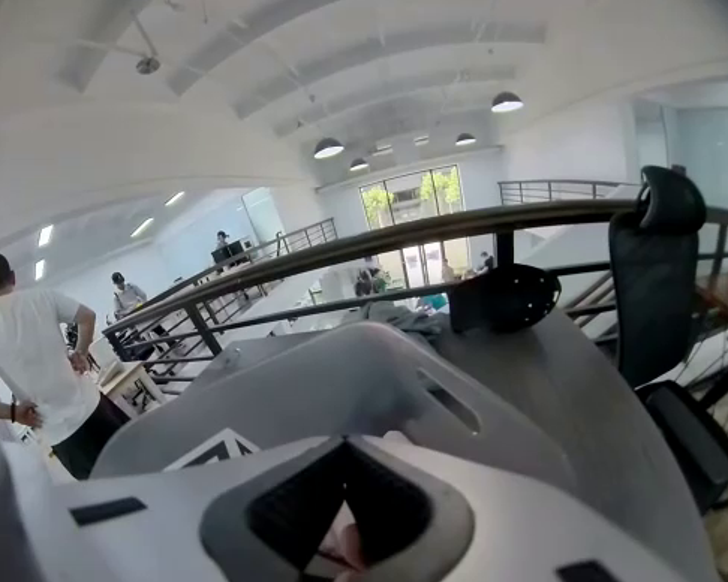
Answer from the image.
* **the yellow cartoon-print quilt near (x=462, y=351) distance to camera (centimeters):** Not in this picture.
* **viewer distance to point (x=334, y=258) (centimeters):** 77.9
